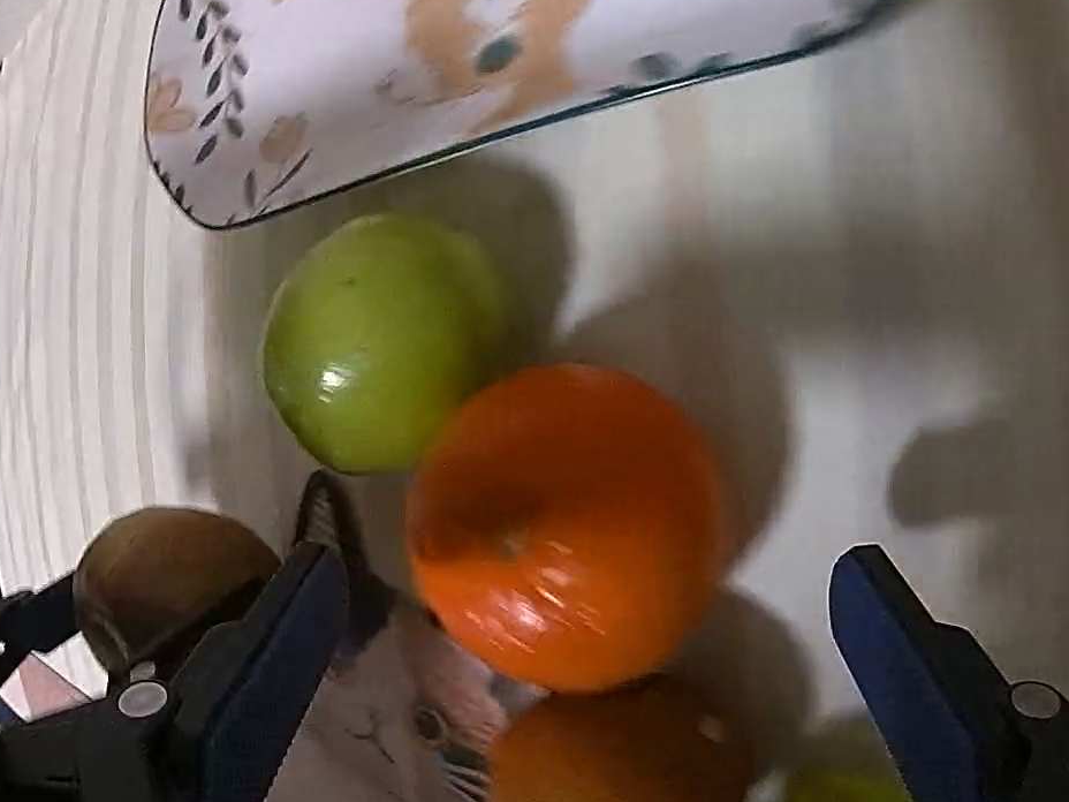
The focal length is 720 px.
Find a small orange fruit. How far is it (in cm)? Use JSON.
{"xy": [620, 792], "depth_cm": 11.4}
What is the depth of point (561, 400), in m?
0.13
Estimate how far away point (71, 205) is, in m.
0.30
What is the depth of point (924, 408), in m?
0.13
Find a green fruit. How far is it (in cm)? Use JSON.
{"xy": [383, 330], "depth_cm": 13.7}
